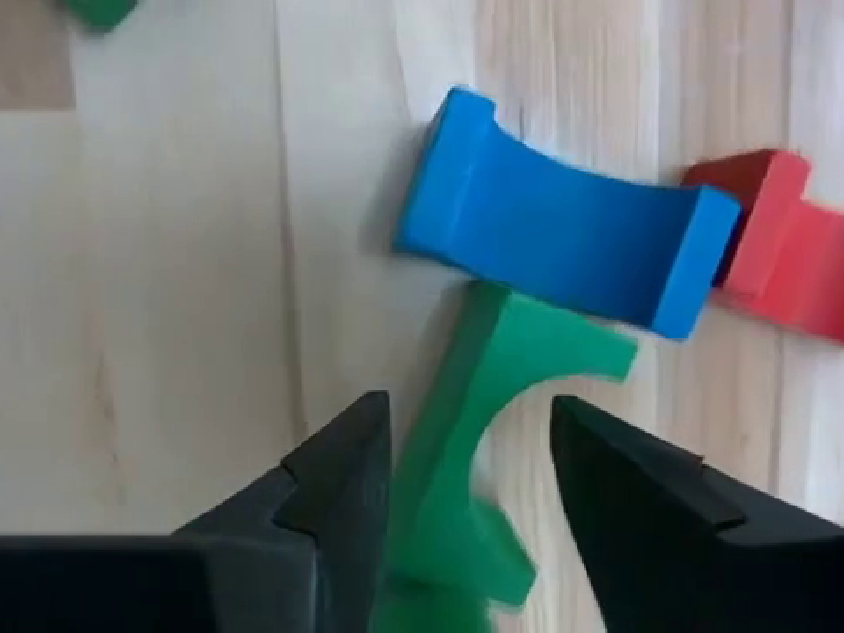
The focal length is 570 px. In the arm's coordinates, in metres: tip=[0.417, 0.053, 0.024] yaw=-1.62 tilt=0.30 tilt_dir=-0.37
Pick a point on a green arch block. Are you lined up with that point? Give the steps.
Green arch block: at (524, 343)
Going straight down, the gripper lands at: (482, 415)
Error right in the picture ≈ 0.007 m
Error up in the picture ≈ 0.014 m
Picture right, in the arm's axes = (cos(yaw), sin(yaw)) = (cos(-1.62), sin(-1.62)) = (-0.049, -0.999)
Picture up, in the arm's axes = (-sin(yaw), cos(yaw)) = (0.999, -0.049)
Move = error right × picture right + error up × picture up = 0.007 × (-0.049, -0.999) + 0.014 × (0.999, -0.049) = (0.014, -0.008) m
Target = tip + move = (0.417, 0.053) + (0.014, -0.008) = (0.431, 0.045) m
Length of the move = √(0.014² + (-0.008)²) = 0.016 m
Lined up (within 0.02 m)? 0.016 < 0.02, so yes
